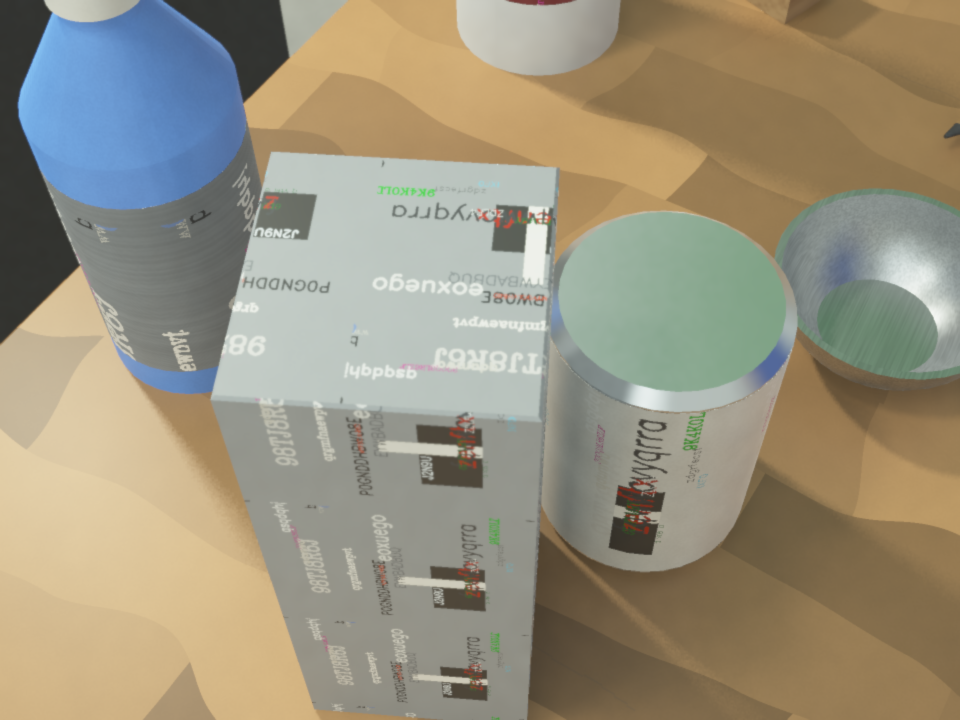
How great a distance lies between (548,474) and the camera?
43.2 cm

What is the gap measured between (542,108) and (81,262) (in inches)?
8.83

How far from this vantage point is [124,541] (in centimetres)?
45.6

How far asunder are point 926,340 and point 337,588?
0.269m

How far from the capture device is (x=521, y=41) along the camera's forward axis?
574mm

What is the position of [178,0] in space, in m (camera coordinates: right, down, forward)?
(-0.208, -0.248, 0.894)

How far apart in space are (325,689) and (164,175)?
0.167m

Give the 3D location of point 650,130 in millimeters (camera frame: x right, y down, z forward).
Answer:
(75, -101, 568)

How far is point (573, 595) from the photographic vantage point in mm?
443

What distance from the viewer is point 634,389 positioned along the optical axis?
360 millimetres

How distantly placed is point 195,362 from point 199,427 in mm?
26

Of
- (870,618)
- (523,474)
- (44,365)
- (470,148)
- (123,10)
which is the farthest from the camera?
(470,148)

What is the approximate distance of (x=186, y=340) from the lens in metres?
0.464

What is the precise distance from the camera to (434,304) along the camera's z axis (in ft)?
0.924

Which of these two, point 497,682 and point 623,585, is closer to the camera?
point 497,682

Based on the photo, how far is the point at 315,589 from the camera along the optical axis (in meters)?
0.343

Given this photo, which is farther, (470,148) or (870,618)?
(470,148)
